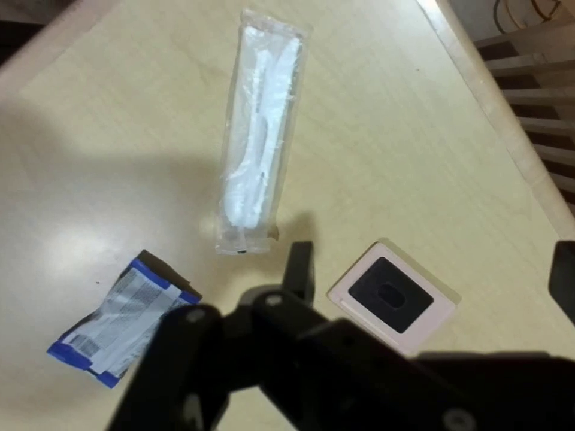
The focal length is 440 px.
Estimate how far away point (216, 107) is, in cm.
37.4
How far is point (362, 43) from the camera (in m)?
0.37
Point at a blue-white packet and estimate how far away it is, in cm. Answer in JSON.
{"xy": [129, 320], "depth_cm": 41.3}
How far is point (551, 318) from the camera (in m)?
0.48
